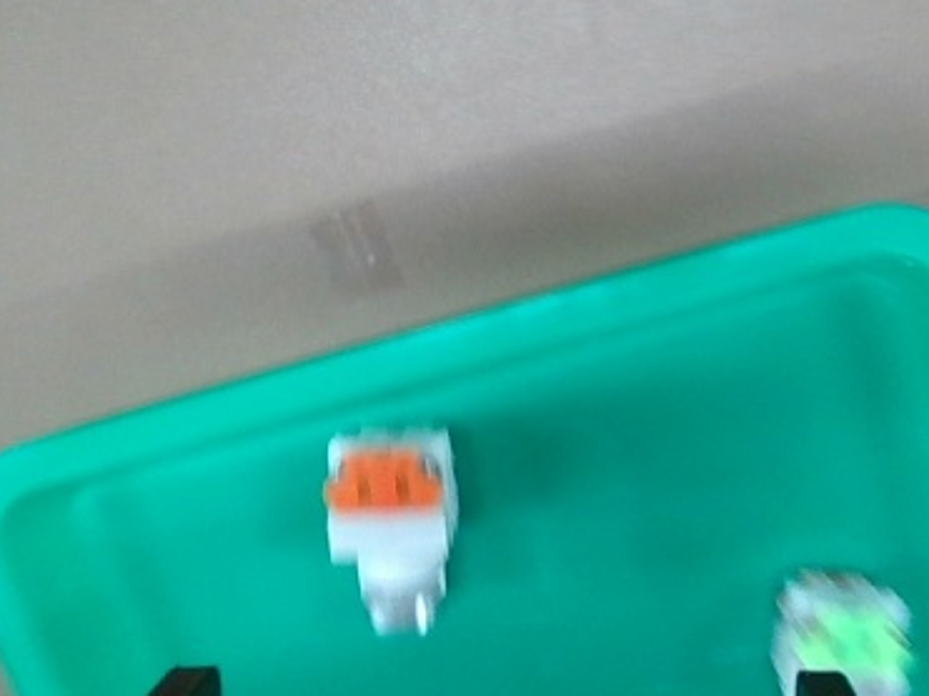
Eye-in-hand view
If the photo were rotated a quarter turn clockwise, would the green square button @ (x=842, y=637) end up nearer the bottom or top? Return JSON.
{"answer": "bottom"}
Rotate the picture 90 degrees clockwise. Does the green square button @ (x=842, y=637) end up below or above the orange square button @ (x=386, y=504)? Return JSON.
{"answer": "below"}
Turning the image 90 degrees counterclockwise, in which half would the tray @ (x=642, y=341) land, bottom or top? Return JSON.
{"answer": "top"}
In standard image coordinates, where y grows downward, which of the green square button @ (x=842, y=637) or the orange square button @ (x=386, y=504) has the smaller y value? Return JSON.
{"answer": "the orange square button"}
